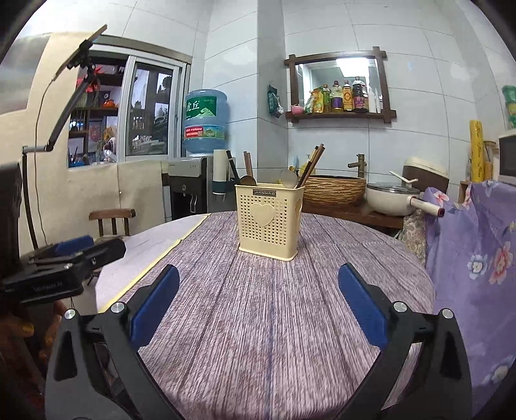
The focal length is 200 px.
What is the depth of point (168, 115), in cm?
112.7
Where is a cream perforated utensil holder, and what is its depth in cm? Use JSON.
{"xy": [269, 209], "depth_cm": 40.3}
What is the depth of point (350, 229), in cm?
60.7
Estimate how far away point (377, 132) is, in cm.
104.2
